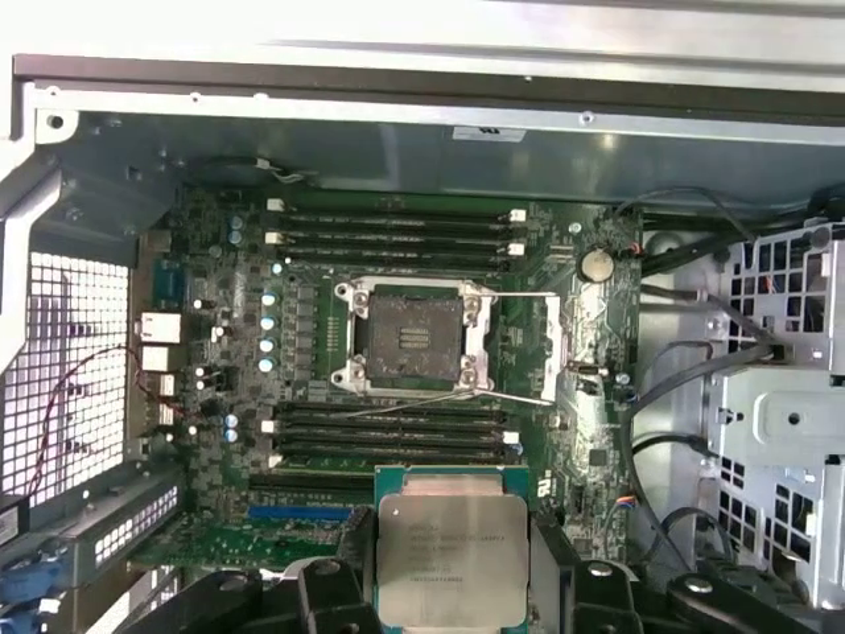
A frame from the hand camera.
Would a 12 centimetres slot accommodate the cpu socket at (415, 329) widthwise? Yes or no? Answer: Yes
